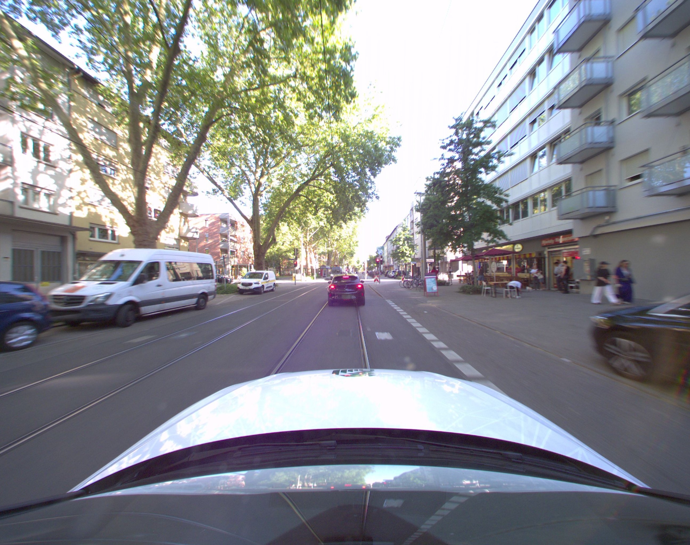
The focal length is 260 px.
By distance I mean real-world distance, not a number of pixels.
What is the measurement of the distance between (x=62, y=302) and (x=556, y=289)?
23086mm

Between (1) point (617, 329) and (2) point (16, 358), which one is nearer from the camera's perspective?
(1) point (617, 329)

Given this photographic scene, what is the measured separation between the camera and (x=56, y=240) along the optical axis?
17648 mm

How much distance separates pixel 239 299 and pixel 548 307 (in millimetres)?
15654

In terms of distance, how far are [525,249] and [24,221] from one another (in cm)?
3207

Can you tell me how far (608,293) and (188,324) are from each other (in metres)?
14.8

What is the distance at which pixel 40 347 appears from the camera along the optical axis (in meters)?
6.01

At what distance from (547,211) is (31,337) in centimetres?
2218

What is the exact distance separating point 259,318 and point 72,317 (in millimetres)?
4967

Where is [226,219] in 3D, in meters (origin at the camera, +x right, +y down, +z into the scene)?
(-24.71, -10.13, 51.91)

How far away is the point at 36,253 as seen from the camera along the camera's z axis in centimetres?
1666

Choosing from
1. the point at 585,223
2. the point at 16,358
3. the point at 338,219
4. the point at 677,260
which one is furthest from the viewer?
the point at 338,219

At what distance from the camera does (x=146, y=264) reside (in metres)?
8.91

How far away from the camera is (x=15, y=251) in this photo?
15.5m

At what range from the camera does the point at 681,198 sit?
8924mm

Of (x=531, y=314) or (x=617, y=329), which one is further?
(x=531, y=314)

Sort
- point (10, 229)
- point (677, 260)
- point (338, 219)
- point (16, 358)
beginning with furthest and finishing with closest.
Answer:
point (338, 219) → point (10, 229) → point (677, 260) → point (16, 358)

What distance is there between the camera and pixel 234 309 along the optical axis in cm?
1144

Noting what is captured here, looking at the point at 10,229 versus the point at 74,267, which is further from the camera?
the point at 74,267

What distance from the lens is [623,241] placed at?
11.2 m

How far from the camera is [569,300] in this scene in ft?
35.8

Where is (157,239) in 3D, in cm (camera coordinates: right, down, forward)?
(-981, -160, 1316)

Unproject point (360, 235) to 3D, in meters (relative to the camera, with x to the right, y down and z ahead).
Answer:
(3.26, -10.29, 76.43)
